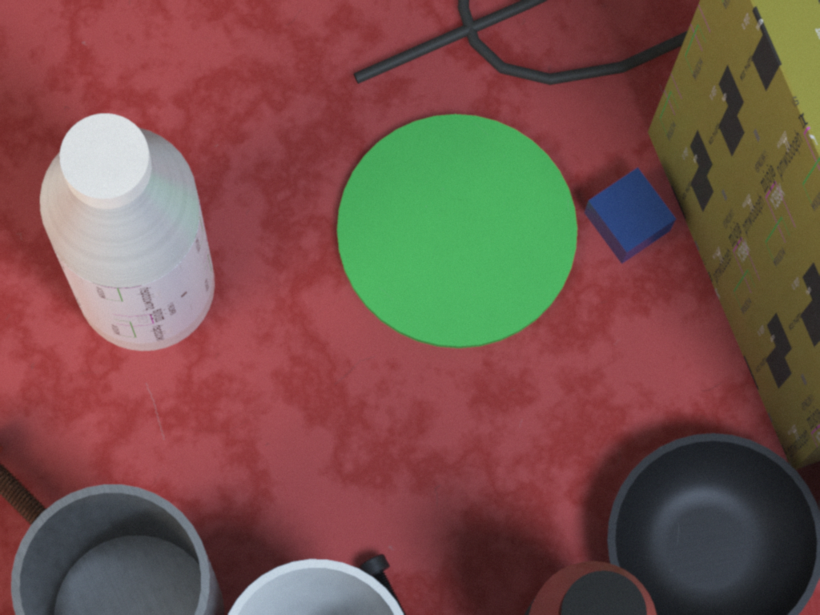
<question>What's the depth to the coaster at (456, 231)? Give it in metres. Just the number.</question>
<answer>1.027</answer>
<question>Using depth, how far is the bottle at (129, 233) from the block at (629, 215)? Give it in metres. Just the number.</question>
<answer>0.234</answer>
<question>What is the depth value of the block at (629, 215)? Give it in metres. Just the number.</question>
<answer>1.014</answer>
